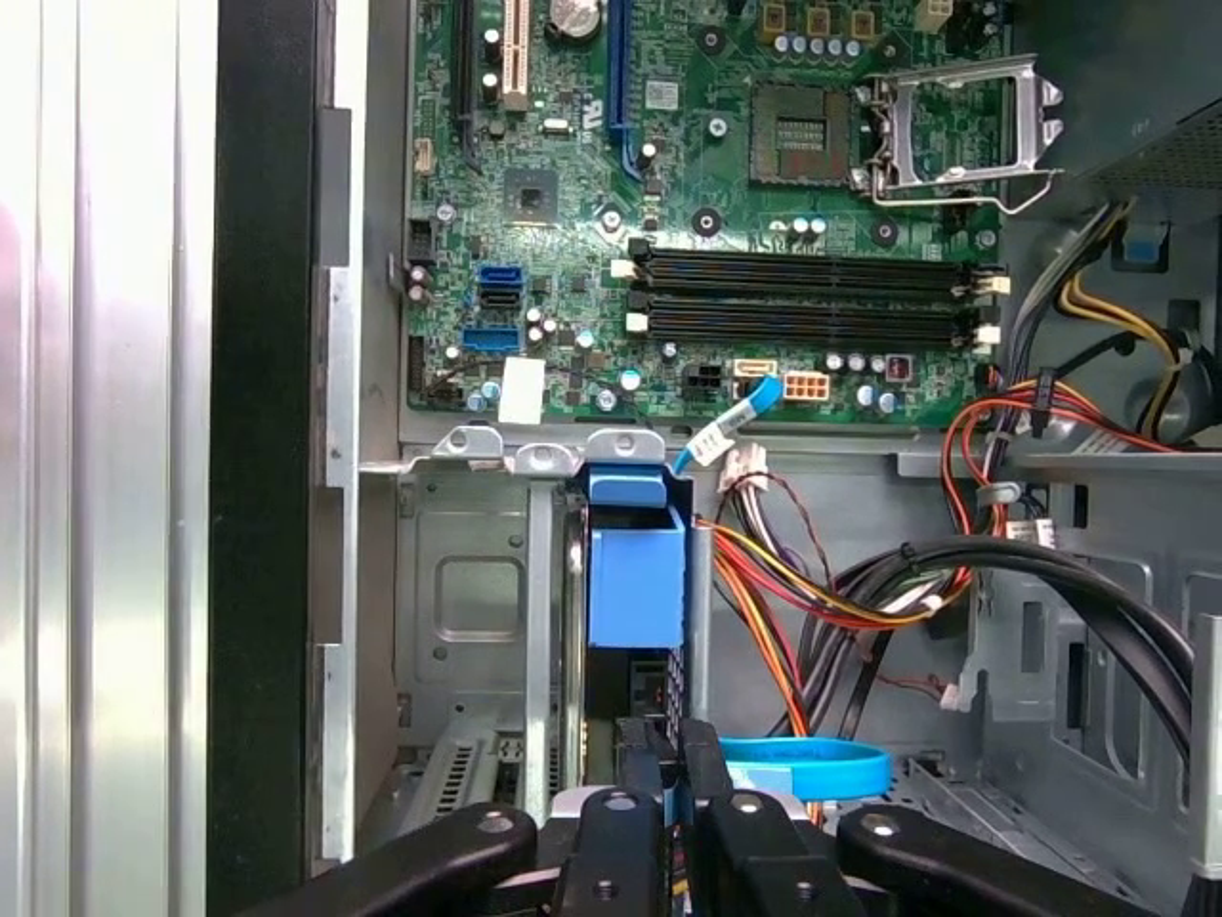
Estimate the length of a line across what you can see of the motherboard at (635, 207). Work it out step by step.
Physical size ≈ 24.4 cm
Endpoints: (408, 202), (998, 215)
Size in pixels = sqrt((998 - 408)^2 + (215 - 202)^2) = 590 px
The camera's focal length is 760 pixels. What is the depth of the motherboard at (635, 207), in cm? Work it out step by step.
Distance = focal length * physical size / size in pixels = 760 * 24.4 / 590 = 31.4 cm
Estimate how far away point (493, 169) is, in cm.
30.3
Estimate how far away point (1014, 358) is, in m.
0.310
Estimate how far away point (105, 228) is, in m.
0.311
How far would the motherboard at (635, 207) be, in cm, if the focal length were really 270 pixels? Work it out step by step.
Distance = focal length * physical size / size in pixels = 270 * 24.4 / 590 = 11.2 cm
